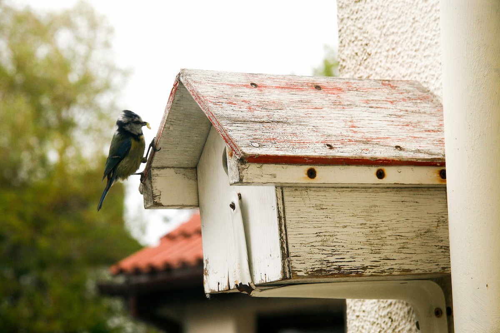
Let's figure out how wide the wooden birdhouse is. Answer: Around 0.235 metres across.
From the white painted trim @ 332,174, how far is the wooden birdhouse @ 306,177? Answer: Around 0.030 metres, point to point.
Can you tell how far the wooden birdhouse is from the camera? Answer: About 0.903 metres from the camera.
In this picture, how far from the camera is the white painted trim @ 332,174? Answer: Maybe 0.913 metres.
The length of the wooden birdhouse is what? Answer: Roughly 0.336 metres at its longest.
